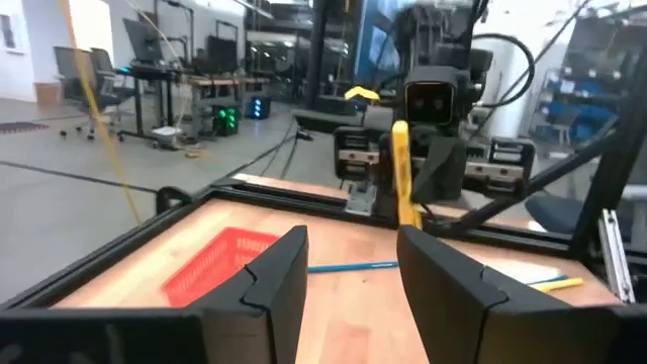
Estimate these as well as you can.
Horizontal and vertical move so the jaws point at the blue pen at (x=380, y=264)?
Jog 7.3 centimetres to the right and 23.4 centimetres down.
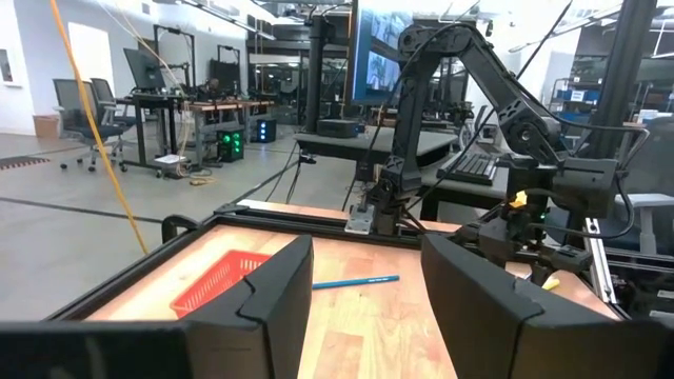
Horizontal and vertical move so the jaws point at the orange tray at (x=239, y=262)?
Jog 16.1 centimetres to the left and 21.6 centimetres down.
